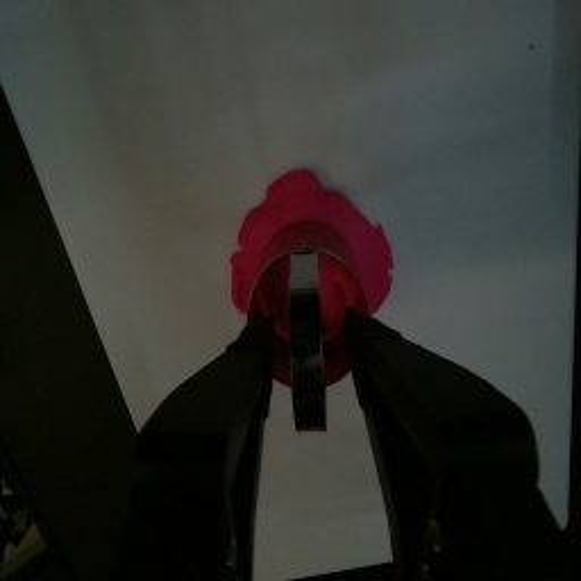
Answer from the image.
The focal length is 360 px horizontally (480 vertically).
> Point (87,53) vs point (173,418), which is nearer the lens?
point (173,418)
> Point (255,94) vs point (273,563), which is nearer the lens?
point (255,94)
> Along the optical axis, what's the offset from point (130,19) to point (191,309)?
4.3cm
> Estimate the distance between the camera and point (35,507).
25.7cm
> Can you estimate how far point (35,507) is from point (130,19)?
25.8cm
> What's the spatial distance between point (273,563) and point (191,309)?
16.3cm
